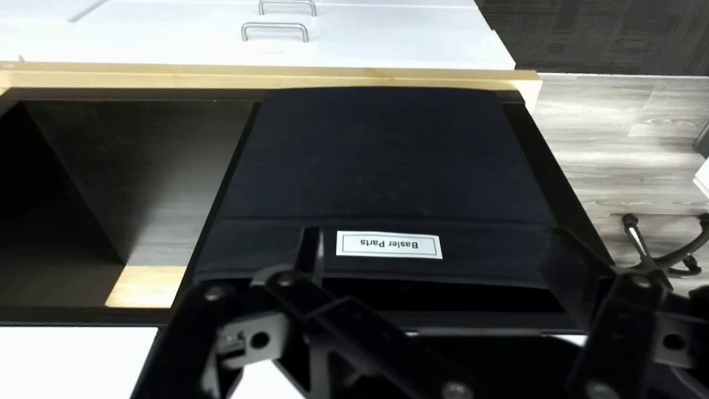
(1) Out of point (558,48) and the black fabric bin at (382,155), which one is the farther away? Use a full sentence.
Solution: Between the black fabric bin at (382,155) and point (558,48), the one that lies farther from the camera is point (558,48).
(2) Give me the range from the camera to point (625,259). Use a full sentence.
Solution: The estimated depth of point (625,259) from the camera is 228.4 cm.
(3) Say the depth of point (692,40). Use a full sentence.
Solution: The camera is separated from point (692,40) by 141.1 cm.
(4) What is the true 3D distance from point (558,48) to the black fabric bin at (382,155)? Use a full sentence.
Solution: The vector from point (558,48) to the black fabric bin at (382,155) has a length of 129.4 cm.
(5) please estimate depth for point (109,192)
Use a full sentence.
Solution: Point (109,192) has a depth from the camera of 68.9 cm.
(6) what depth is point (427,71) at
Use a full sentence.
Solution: Point (427,71) lies at roughly 60.3 cm from the camera.
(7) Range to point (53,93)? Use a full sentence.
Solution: Point (53,93) is at a depth of 57.3 cm.
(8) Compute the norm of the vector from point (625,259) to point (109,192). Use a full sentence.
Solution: A string stretched from point (625,259) to point (109,192) would measure 252.3 cm.
